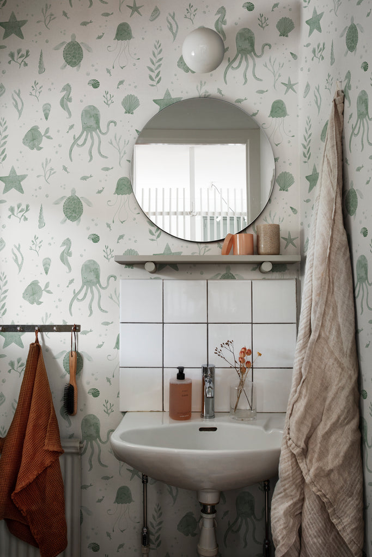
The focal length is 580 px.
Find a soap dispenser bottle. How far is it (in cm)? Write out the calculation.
Location: (180, 396)
Edge pixels: (180, 365), (180, 419)
Size in pixels = 419 - 365 = 54 px
Actual size ~ 17.9 cm
Distance from the camera = focal length * actual size / size in pixels = 580 * 17.9 / 54 = 192.3 cm
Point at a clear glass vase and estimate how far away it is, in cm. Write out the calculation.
Location: (243, 401)
Edge pixels: (242, 381), (243, 420)
Size in pixels = sqrt((243 - 242)**2 + (420 - 381)**2) = 39 px
Actual size ~ 13.4 cm
Distance from the camera = focal length * actual size / size in pixels = 580 * 13.4 / 39 = 199.3 cm
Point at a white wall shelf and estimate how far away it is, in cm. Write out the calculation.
Location: (205, 259)
Edge pixels: (115, 259), (299, 261)
Size in pixels = sqrt((299 - 115)**2 + (261 - 259)**2) = 184 px
Actual size ~ 61.4 cm
Distance from the camera = focal length * actual size / size in pixels = 580 * 61.4 / 184 = 193.5 cm
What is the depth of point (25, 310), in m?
2.060
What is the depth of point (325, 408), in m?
1.614
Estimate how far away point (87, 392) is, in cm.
204.3
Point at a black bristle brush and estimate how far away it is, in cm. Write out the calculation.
Location: (72, 384)
Edge pixels: (69, 414), (74, 330)
Size in pixels = sqrt((74 - 69)**2 + (414 - 330)**2) = 84 px
Actual size ~ 29.3 cm
Distance from the camera = focal length * actual size / size in pixels = 580 * 29.3 / 84 = 202.3 cm
